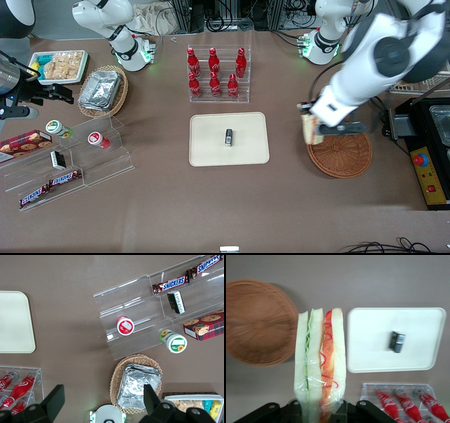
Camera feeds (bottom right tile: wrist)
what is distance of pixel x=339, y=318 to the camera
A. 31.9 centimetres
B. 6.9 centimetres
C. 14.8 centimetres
C
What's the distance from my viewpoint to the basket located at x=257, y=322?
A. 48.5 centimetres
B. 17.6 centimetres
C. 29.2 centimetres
A
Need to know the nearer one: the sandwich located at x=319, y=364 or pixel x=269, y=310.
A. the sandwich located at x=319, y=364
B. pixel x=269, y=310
A
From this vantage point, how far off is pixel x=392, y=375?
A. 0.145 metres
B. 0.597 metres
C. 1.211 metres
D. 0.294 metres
B
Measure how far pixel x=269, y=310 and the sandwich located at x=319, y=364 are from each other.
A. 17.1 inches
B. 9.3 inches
A
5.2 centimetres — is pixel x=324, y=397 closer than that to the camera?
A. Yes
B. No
B
